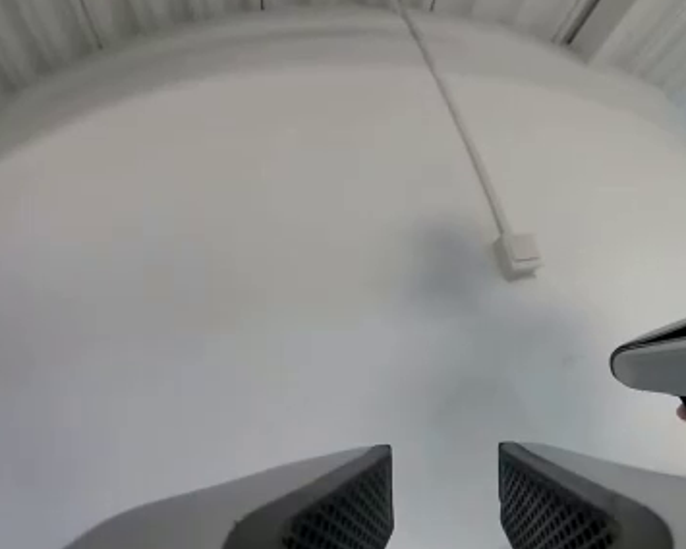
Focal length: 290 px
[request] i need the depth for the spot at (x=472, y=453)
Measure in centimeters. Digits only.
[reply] 42.8
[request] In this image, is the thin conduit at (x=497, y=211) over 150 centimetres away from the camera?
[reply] no
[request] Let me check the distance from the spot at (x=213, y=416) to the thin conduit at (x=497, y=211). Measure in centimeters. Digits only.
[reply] 71.8
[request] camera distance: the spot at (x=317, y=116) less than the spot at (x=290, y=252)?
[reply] no
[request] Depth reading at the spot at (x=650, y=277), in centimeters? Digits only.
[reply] 55.0
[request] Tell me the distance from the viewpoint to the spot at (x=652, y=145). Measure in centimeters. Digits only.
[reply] 80.4
